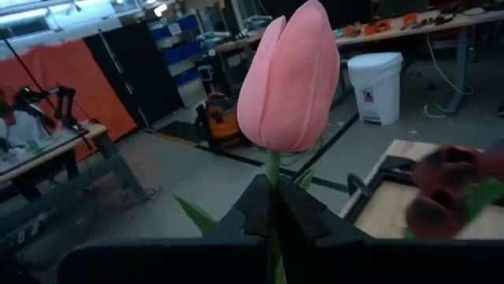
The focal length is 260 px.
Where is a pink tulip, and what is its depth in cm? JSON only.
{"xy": [291, 80], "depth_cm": 8.4}
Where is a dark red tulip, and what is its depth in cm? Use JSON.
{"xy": [435, 212], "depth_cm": 14.4}
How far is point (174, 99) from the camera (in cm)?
492.9
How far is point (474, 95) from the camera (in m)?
2.25
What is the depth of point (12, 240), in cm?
210.7
